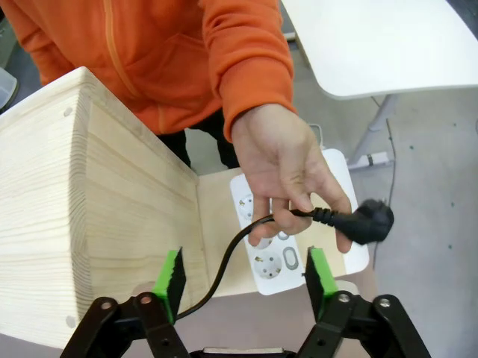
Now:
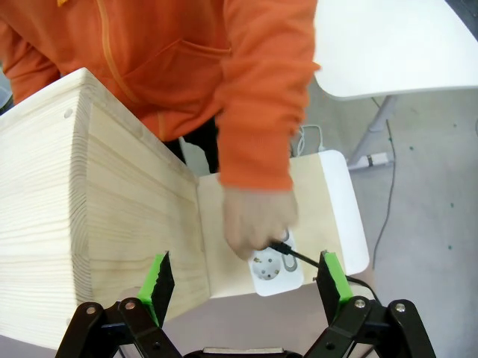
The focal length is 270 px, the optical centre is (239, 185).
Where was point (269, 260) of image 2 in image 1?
[271, 259]
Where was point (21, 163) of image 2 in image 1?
[21, 162]
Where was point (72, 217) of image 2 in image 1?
[71, 215]
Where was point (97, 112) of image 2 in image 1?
[97, 111]
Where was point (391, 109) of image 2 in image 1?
[391, 108]
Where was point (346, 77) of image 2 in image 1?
[346, 76]
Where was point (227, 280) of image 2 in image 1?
[227, 279]
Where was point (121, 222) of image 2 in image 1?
[121, 220]
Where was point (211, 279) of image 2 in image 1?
[211, 278]
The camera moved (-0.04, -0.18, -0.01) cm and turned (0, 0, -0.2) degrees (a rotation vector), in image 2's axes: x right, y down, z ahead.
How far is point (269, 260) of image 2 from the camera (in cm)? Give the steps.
In image 1: (271, 259)
Lens distortion: small
Corrected for the turn = (271, 259) rotated by (0, 0, 0.2) degrees = (271, 259)
Shift in x = 271 - 269 = 2 px, too small to triangulate
Depth by eye ≈ 35.4 cm
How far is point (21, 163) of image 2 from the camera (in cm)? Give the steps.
In image 1: (21, 162)
Lens distortion: too large to triangulate
Depth by eye ≈ 15.9 cm
